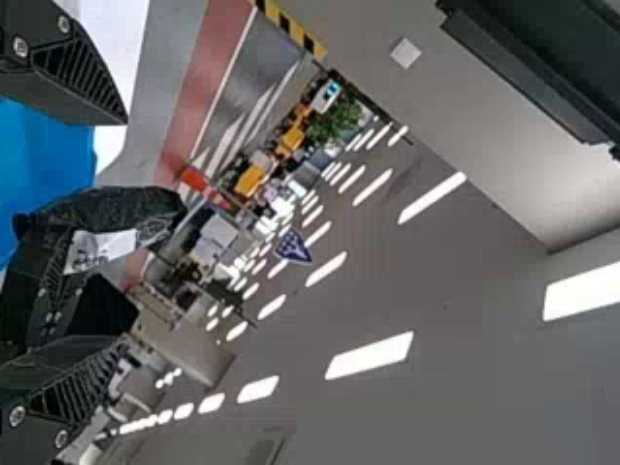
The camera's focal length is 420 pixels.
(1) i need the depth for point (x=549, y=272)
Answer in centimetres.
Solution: roughly 264.6 centimetres
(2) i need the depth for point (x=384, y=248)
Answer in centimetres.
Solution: roughly 524.8 centimetres
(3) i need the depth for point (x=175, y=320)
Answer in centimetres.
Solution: roughly 673.2 centimetres
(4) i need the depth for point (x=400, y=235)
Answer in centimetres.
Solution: roughly 514.9 centimetres
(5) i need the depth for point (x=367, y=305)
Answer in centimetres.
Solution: roughly 445.7 centimetres
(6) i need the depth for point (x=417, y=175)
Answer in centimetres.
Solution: roughly 630.9 centimetres
